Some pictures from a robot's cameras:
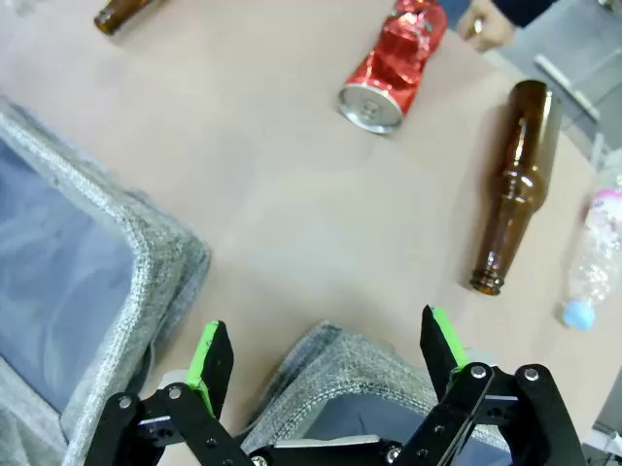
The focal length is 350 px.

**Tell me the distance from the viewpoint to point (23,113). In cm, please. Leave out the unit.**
23.3

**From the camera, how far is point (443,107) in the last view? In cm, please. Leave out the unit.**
28.1

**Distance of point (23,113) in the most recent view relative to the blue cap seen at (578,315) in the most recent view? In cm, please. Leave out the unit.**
53.7

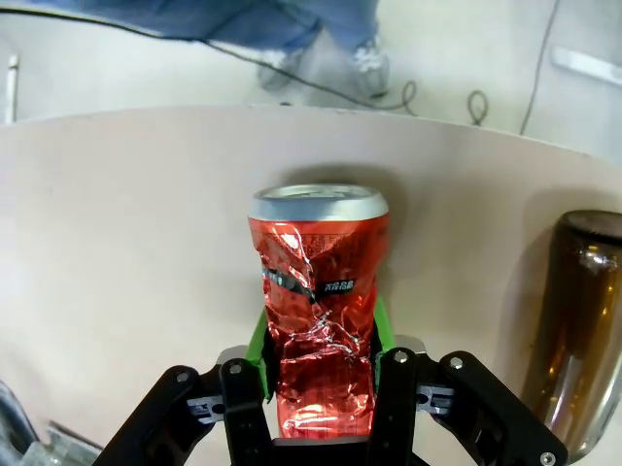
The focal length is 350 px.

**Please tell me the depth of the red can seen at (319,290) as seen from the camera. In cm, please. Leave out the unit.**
11.2

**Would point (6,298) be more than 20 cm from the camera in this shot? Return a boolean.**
True

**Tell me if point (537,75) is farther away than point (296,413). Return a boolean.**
True

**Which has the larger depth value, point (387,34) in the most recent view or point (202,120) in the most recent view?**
point (387,34) in the most recent view

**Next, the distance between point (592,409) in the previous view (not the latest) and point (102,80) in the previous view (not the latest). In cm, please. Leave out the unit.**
60.0

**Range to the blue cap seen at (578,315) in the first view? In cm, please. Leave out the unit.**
25.0

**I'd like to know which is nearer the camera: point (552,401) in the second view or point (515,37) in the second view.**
point (552,401) in the second view

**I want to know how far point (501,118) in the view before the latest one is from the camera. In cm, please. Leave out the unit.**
28.8

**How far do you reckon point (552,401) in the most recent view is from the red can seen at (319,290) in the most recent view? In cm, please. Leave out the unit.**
11.5

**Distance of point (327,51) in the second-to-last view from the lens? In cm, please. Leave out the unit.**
27.3

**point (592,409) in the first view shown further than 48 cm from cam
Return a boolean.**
False

